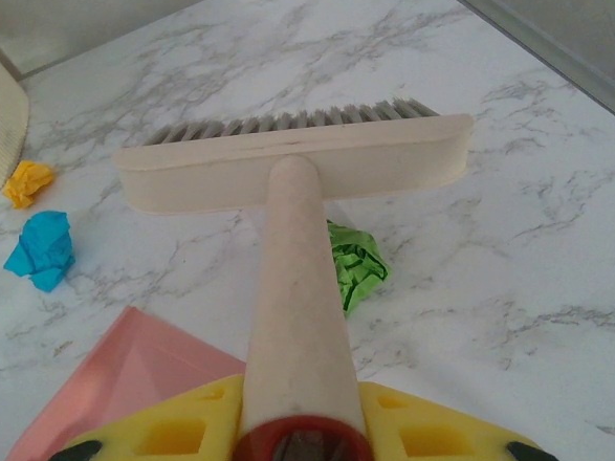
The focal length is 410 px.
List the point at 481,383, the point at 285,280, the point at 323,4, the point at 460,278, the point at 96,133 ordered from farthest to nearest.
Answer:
1. the point at 323,4
2. the point at 96,133
3. the point at 460,278
4. the point at 481,383
5. the point at 285,280

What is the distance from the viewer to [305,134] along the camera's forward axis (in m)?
0.169

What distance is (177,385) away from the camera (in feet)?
0.812

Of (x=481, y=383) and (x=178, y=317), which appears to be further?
(x=178, y=317)

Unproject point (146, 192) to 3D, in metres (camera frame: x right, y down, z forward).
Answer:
(-0.067, -0.016, 0.171)

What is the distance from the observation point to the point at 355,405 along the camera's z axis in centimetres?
7.2

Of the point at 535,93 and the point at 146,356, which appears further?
the point at 535,93

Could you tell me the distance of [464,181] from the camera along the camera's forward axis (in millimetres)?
285

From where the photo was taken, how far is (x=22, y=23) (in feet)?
1.581

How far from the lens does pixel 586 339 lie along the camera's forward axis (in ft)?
0.704

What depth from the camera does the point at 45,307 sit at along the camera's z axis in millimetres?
302

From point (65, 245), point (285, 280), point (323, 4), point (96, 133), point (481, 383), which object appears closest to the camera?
point (285, 280)

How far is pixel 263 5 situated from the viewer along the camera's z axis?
1.562 ft

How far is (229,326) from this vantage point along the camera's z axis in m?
0.262

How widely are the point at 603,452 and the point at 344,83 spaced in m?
0.314

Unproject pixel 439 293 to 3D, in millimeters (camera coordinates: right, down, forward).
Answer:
(79, 38, 245)

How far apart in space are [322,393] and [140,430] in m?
0.031

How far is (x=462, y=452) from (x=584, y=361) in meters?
0.185

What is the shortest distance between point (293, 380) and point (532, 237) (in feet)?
0.752

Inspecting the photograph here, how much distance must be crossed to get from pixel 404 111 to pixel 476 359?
136 millimetres

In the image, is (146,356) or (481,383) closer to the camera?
(481,383)

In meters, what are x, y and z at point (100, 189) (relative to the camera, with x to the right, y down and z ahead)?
(-0.184, -0.037, 0.362)

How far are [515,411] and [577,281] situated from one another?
84mm
